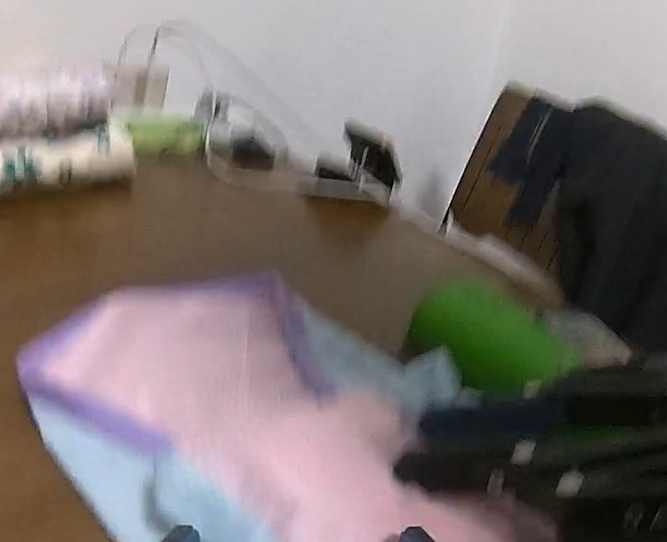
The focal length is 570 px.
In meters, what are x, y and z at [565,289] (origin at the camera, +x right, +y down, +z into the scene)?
(0.341, 0.015, 0.789)

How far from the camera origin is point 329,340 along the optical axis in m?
0.298

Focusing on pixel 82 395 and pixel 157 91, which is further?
pixel 157 91

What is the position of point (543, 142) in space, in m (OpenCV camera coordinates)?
(0.349, -0.230, 0.897)

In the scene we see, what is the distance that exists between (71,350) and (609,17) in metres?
1.246

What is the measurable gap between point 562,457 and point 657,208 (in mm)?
700

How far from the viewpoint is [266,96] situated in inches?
34.53

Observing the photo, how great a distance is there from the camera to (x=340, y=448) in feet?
0.654

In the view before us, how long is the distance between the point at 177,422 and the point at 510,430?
13.3 cm

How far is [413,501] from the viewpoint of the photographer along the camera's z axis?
0.185 meters

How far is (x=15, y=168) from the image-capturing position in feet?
1.246

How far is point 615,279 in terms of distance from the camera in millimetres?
737

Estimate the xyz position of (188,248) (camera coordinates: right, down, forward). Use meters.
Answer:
(-0.097, -0.017, 0.379)

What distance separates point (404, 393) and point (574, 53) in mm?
1139

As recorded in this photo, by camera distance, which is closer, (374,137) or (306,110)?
(374,137)

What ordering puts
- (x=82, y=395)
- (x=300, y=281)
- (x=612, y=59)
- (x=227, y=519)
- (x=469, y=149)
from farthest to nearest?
(x=469, y=149) → (x=612, y=59) → (x=300, y=281) → (x=82, y=395) → (x=227, y=519)

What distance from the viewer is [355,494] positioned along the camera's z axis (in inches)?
6.96

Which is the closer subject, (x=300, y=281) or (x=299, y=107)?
(x=300, y=281)

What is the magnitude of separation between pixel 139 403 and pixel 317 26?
0.809 meters

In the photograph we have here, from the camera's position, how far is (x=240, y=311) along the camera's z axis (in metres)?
0.306

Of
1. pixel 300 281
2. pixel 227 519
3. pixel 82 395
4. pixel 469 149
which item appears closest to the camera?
pixel 227 519

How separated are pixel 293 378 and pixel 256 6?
0.701 meters

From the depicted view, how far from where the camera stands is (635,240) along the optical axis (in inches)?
28.71
